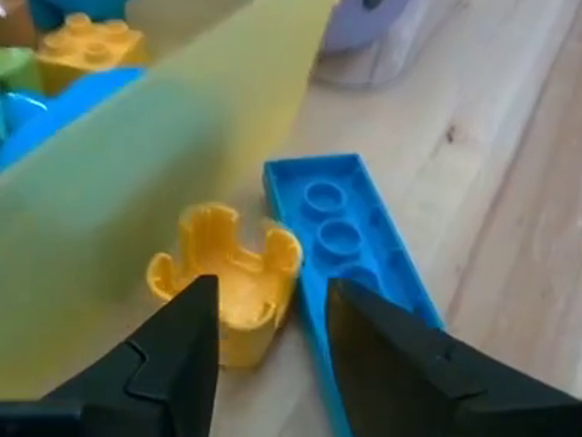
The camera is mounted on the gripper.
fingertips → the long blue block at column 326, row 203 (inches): 2.2
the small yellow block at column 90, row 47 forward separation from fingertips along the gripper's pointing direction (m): 0.101
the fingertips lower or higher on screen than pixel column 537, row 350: higher
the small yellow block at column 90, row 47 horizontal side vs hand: left
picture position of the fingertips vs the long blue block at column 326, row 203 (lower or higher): lower
